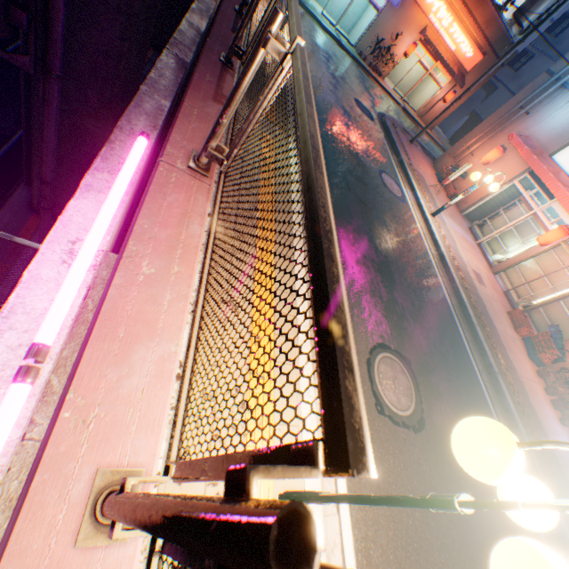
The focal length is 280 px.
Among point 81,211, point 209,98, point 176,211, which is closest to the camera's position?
point 176,211

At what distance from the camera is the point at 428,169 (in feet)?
50.8

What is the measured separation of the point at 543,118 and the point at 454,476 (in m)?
15.9

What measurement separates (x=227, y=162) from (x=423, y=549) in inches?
201

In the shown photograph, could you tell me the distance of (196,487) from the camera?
2.30 metres

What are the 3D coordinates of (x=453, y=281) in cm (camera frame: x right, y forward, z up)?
(531, 892, 10)

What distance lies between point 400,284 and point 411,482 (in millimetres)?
4134

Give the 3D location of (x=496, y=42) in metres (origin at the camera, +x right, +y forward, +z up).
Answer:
(14.70, 19.72, 16.79)

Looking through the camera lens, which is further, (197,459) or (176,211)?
(176,211)

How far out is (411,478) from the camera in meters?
4.06

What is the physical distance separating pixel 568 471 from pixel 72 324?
10.9m

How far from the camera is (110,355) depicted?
4.91 feet

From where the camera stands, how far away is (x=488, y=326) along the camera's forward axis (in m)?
8.72

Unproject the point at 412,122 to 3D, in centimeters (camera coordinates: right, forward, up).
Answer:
(988, 2203, 1256)

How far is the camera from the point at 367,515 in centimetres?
336

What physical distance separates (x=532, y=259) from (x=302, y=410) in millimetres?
14352

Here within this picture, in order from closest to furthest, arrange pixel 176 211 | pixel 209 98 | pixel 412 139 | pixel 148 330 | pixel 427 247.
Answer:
pixel 148 330 < pixel 176 211 < pixel 209 98 < pixel 427 247 < pixel 412 139

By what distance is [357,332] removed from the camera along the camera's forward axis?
4965mm

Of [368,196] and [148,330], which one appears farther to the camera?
[368,196]

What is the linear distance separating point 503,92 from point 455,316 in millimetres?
29821

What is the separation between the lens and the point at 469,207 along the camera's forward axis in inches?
564

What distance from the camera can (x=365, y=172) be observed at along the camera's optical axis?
30.8 ft

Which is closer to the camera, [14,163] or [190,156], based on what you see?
[190,156]
